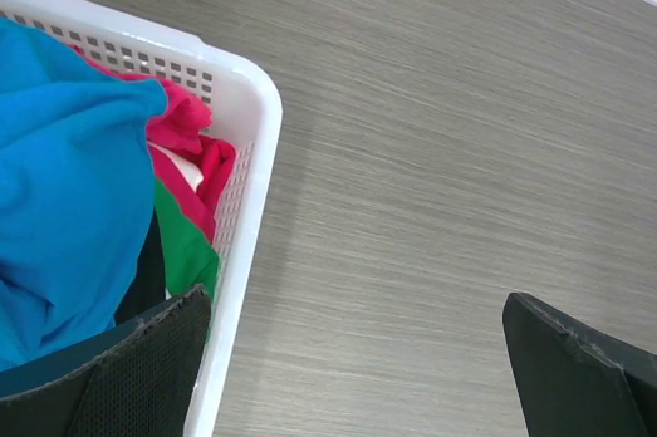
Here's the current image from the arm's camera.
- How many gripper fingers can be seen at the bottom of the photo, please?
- There are two gripper fingers visible.
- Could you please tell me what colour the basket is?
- White
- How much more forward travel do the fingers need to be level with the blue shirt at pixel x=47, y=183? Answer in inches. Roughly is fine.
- About 3 inches.
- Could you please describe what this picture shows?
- A gripper's two dark fingers are over a grey, wood-look surface, beside a basket holding several pieces of colourful fabric.
